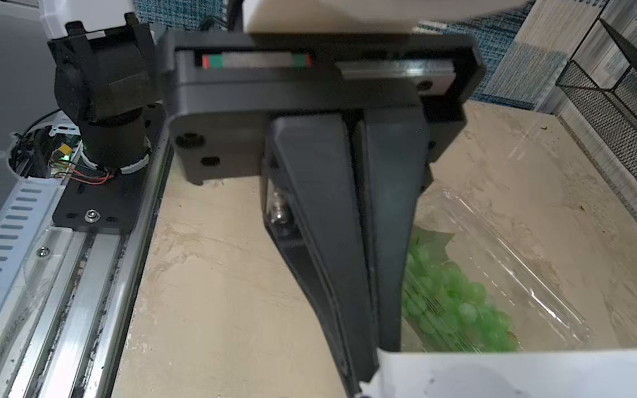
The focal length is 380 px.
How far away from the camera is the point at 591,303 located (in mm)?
461

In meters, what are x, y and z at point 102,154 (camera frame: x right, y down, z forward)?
(-0.227, -0.043, 0.401)

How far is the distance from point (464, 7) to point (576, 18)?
832 millimetres

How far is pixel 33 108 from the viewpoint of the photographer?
464 millimetres

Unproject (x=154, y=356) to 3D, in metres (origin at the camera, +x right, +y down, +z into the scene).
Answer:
(-0.137, 0.123, 0.315)

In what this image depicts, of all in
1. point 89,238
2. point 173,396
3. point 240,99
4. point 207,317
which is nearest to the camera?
point 240,99

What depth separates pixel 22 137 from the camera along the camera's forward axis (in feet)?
1.410

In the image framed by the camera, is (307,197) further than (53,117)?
No

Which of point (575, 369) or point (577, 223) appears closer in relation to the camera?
point (575, 369)

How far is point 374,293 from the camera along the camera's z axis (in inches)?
4.09

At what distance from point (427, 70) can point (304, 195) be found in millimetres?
60

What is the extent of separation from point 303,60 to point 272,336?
0.936 feet

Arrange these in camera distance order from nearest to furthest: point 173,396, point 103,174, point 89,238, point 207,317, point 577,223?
point 173,396 → point 207,317 → point 89,238 → point 103,174 → point 577,223

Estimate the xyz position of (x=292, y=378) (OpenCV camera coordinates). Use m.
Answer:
(-0.023, 0.146, 0.326)

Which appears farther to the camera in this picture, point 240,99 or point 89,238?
point 89,238

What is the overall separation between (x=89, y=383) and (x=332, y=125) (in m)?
0.302

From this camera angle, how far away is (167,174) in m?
0.448

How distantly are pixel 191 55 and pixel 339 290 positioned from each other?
0.239 feet

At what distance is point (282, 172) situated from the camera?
106 millimetres

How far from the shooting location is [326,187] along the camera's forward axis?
10.4cm

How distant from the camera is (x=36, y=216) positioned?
37.2 cm

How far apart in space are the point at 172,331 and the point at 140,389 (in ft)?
0.160

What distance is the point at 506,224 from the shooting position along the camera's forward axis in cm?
52.5
